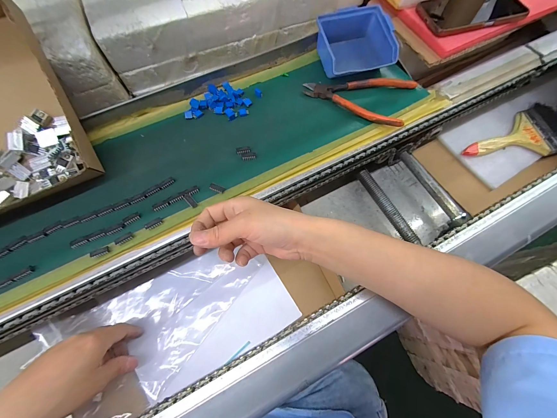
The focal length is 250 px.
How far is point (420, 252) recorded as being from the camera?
0.228 m

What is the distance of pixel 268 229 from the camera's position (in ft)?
0.748

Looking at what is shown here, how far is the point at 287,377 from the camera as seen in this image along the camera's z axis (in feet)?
0.795

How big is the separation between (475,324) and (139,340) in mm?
397

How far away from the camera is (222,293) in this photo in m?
0.373

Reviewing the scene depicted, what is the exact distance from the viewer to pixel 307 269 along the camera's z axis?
38.5cm

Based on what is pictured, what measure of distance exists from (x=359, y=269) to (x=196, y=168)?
232 millimetres

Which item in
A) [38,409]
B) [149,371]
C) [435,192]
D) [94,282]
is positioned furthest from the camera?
[435,192]

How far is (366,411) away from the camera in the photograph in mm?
368

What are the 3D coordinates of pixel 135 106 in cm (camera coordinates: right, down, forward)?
(-20.2, -14.4, 35.5)

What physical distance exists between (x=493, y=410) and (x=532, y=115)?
1.829 ft

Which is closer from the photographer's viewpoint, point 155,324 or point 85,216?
point 85,216

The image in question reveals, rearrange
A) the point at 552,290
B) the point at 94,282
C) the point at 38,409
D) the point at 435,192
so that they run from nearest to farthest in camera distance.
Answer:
1. the point at 38,409
2. the point at 94,282
3. the point at 435,192
4. the point at 552,290

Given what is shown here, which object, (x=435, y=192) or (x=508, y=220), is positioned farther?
(x=435, y=192)

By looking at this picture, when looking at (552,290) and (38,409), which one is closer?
(38,409)

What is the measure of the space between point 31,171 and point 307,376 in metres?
0.399

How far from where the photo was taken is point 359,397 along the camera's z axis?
35.9 centimetres

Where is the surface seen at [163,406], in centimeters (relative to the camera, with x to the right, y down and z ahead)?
(-11.2, 19.3, 24.6)

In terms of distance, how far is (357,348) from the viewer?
0.253 m

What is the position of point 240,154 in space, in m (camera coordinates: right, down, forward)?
(-0.050, -0.072, 0.334)

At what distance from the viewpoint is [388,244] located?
0.229 m

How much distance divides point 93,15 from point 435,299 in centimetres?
55.6

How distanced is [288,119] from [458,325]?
30.3 centimetres
